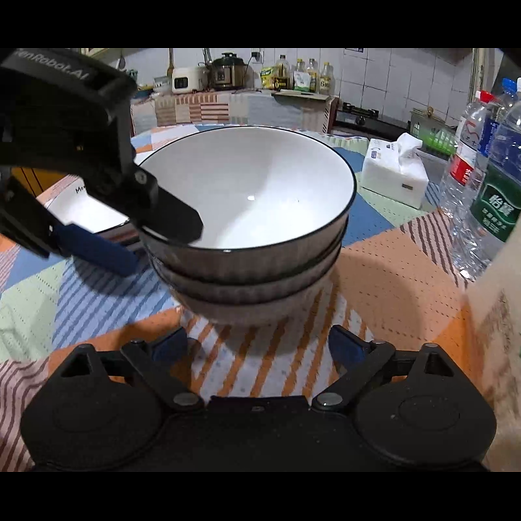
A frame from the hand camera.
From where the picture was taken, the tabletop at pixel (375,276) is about 19.5 centimeters away.
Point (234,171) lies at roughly 16.4 centimeters from the camera.
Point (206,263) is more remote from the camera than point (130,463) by 5.2 centimeters.
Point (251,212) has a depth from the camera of 16.7 centimeters.
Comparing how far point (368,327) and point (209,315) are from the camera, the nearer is point (209,315).
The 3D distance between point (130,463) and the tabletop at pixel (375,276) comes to 21.0 centimeters.
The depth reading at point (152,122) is 130.5 centimeters.
